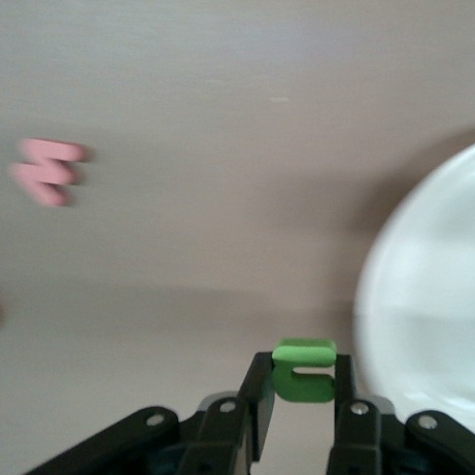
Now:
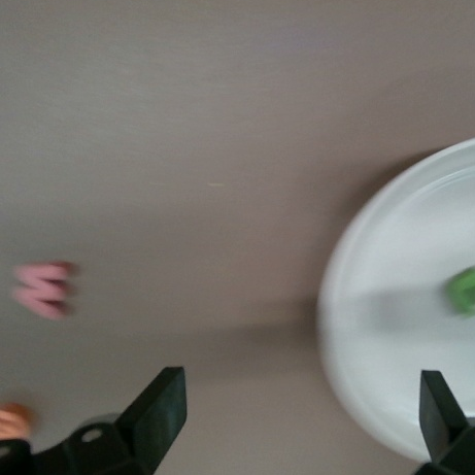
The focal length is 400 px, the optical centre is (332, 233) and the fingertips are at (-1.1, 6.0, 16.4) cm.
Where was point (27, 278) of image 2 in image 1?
[32, 153]
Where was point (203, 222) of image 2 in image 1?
[252, 136]
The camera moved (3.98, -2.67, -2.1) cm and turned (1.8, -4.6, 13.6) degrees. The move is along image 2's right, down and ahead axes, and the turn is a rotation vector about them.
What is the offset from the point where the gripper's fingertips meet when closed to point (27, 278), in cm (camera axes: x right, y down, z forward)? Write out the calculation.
In image 1: (32, 153)
Lens distortion: small
Without the rotation = (32, 153) rotated by (-1.8, 4.6, -13.6) degrees = (72, 235)
Disparity in x = 72 − 27 = 45 px
Pixels from centre = 72 − 332 = -260 px
Depth = (focal length × move right − pixels from centre × move ahead) ÷ disparity = (400 × 3.98 − (-260) × (-2.1)) ÷ 45 = (1592 − 546) ÷ 45 = 1046 ÷ 45 = 23.2 cm
Right of the camera ≈ -17.9 cm
Down from the camera ≈ 2.6 cm
Offset = (right, down, depth) − fingertips = (-17.9, 2.6, 23.2) − (-1.1, 6.0, 16.4) = (-16.8, -3.4, 6.8) cm
Between the fingers? no
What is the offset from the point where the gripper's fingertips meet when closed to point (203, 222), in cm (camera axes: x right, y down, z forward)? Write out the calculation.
In image 1: (252, 136)
Lens distortion: small
Without the rotation = (252, 136) rotated by (-1.8, 4.6, -13.6) degrees = (266, 168)
Disparity in x = 266 − 203 = 63 px
Pixels from centre = 266 − 332 = -66 px
Depth = (focal length × move right − pixels from centre × move ahead) ÷ disparity = (400 × 3.98 − (-66) × (-2.1)) ÷ 63 = (1592 − 138.6) ÷ 63 = 1453.4 ÷ 63 = 23.1 cm
Right of the camera = (x − centre x) × depth ÷ focal length = (203 − 332) × 23.1 ÷ 400 = -7.4 cm
Down from the camera = (y − centre y) × depth ÷ focal length = (222 − 233) × 23.1 ÷ 400 = -0.6 cm
Offset = (right, down, depth) − fingertips = (-7.4, -0.6, 23.1) − (-1.1, 6.0, 16.4) = (-6.3, -6.6, 6.7) cm
Between the fingers? no
